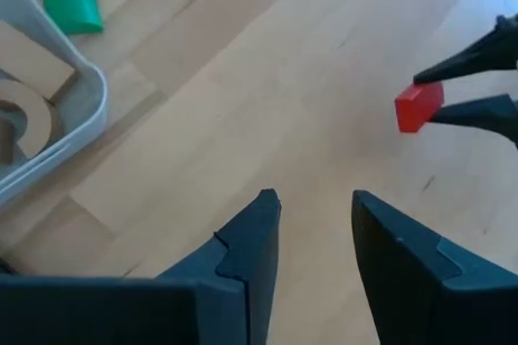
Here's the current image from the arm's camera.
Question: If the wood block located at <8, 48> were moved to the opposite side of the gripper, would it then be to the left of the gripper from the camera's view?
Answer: no

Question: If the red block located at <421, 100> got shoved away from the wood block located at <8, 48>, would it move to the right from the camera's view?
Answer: yes

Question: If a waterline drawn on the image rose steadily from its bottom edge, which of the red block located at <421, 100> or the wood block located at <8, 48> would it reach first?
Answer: the red block

